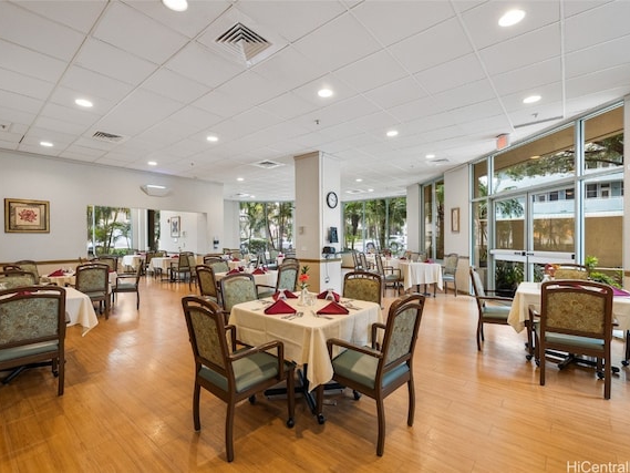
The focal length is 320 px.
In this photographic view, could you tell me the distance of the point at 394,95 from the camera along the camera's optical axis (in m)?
4.00

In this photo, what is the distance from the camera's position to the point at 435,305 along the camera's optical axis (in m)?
6.53

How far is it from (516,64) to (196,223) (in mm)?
9261

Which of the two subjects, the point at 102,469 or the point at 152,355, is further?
the point at 152,355

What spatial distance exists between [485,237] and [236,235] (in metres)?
10.7

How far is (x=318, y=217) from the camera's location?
678cm

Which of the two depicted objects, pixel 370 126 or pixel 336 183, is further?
pixel 336 183

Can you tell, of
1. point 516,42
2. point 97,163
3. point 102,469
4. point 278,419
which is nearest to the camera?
point 102,469

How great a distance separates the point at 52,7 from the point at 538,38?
13.1ft

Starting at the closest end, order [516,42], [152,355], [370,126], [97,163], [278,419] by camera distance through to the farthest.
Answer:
[278,419] → [516,42] → [152,355] → [370,126] → [97,163]

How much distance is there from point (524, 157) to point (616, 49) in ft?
11.5

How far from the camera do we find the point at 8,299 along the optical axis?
2.45 m

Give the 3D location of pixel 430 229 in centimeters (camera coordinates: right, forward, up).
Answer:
(380, 1061, 22)

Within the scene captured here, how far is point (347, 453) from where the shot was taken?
207cm

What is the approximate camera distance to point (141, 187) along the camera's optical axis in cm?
809

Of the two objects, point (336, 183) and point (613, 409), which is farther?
point (336, 183)

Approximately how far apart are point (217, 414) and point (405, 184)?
9.69 metres

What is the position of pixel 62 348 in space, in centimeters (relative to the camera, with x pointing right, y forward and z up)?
(-228, 276, -101)

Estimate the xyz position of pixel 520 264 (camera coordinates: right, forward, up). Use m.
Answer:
(4.15, 6.53, -0.56)

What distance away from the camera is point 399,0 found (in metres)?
2.37

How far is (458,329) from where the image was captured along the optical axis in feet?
15.9

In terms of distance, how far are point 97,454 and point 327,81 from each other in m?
3.87

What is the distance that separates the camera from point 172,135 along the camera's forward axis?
536cm
